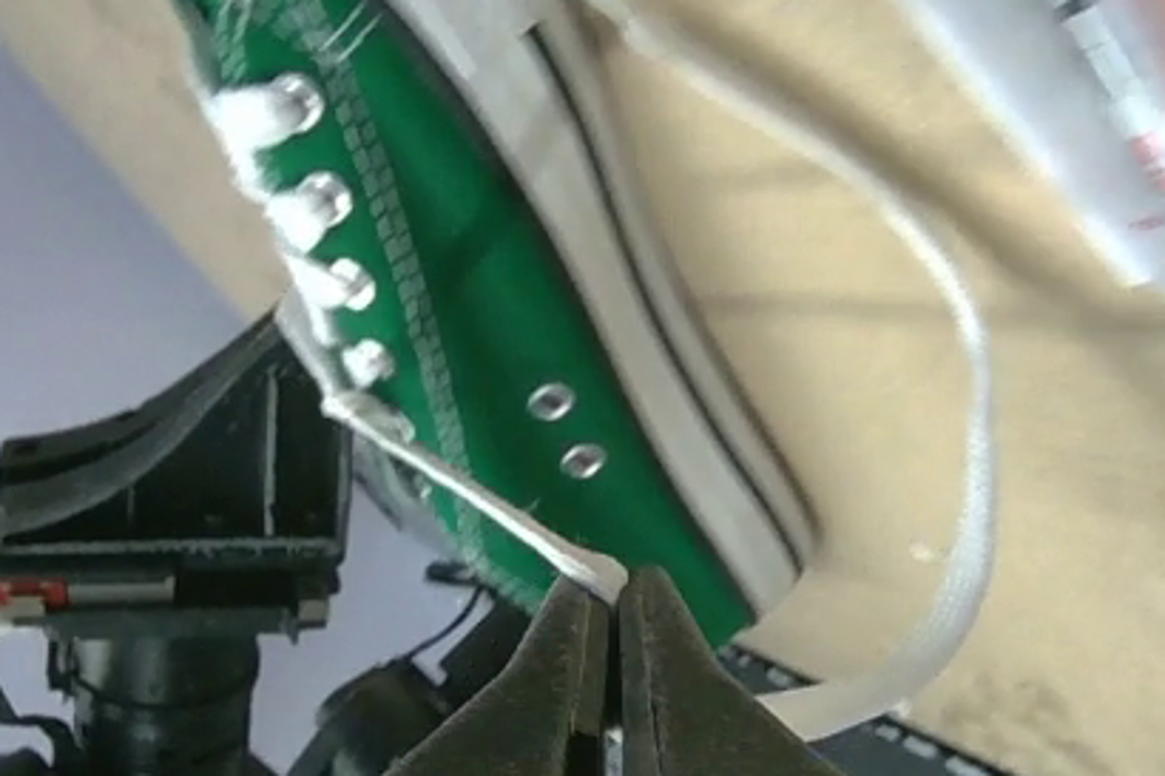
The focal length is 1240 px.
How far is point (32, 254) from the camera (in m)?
0.74
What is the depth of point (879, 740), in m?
0.39
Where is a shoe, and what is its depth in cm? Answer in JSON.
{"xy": [492, 325], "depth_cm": 23.5}
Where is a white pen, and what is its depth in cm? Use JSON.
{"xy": [1135, 63], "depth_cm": 12.2}
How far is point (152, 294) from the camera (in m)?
0.78
